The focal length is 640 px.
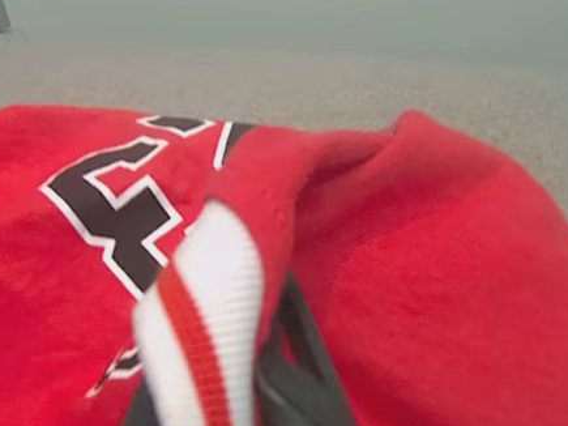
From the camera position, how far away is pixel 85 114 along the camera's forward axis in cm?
23.5

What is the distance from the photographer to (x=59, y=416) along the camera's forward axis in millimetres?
164

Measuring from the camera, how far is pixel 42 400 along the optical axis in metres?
0.17

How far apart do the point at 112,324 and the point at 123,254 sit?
2.2cm

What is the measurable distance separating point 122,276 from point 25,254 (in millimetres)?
30

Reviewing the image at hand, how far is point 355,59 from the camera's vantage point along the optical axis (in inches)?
15.13

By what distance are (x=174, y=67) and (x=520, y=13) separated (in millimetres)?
383

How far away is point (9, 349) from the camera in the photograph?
17.5 centimetres

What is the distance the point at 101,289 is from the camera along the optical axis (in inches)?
7.37

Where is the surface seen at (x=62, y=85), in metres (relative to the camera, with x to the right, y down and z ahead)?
(-0.133, -0.076, 0.378)

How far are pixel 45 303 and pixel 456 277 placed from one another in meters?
0.12

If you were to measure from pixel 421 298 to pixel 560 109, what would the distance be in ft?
0.69

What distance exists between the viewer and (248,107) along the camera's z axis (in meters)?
0.33

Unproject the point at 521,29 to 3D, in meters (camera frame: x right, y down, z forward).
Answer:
(0.224, -0.174, 0.634)

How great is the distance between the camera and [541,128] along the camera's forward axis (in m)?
0.30

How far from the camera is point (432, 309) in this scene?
138 millimetres

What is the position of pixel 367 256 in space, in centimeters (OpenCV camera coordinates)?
(1.8, 1.0, 14.5)
